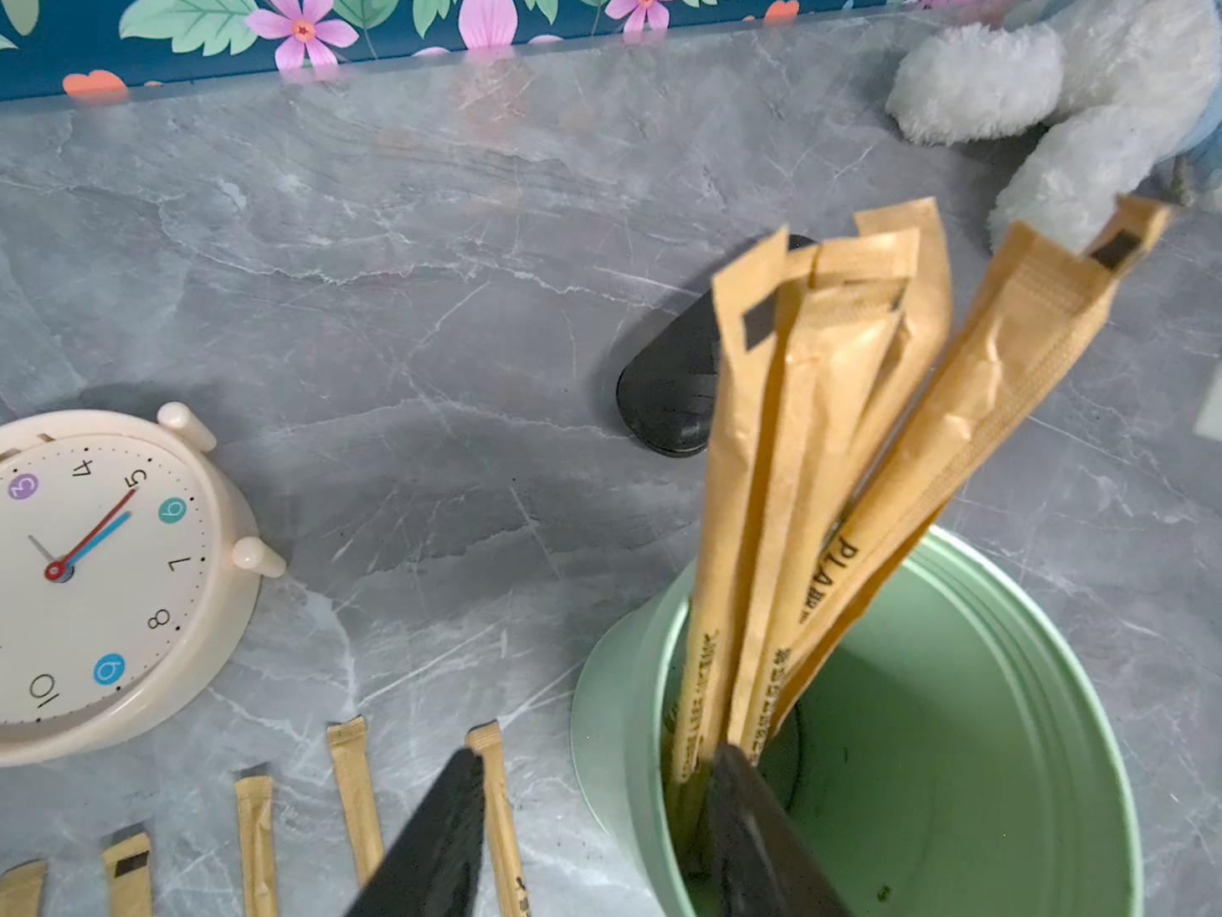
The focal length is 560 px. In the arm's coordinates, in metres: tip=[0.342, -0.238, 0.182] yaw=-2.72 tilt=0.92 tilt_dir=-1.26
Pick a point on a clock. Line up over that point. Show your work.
Clock: pixel (49, 593)
Going straight down, the gripper lands at: (552, 752)
Offset right in the picture ≈ -0.195 m
Offset up in the picture ≈ 0.052 m
Picture right, in the arm's axes = (cos(yaw), sin(yaw)) = (cos(-2.72), sin(-2.72)) = (-0.912, -0.409)
Picture up, in the arm's axes = (-sin(yaw), cos(yaw)) = (0.409, -0.912)
Move = offset right × picture right + offset up × picture up = -0.195 × (-0.912, -0.409) + 0.052 × (0.409, -0.912) = (0.199, 0.032) m
Target = tip + move = (0.342, -0.238) + (0.199, 0.032) = (0.541, -0.206) m
Distance to move = √(0.199² + 0.032²) = 0.202 m
Lined up before moving (within 0.02 m)? 0.202 ≥ 0.02, so no
